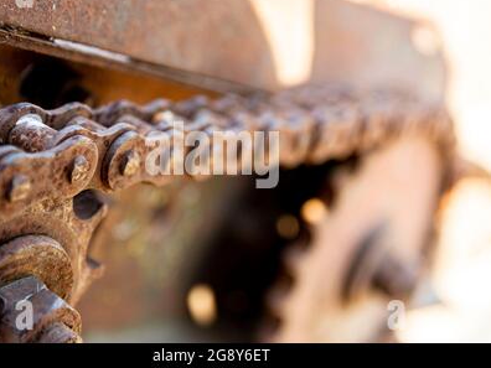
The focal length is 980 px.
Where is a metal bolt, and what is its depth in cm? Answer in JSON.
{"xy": [58, 335], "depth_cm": 42.9}
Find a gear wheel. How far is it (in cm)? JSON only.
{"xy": [362, 248], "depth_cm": 75.7}
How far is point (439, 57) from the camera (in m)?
0.87
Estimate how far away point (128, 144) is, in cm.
46.3
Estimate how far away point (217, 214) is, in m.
0.77
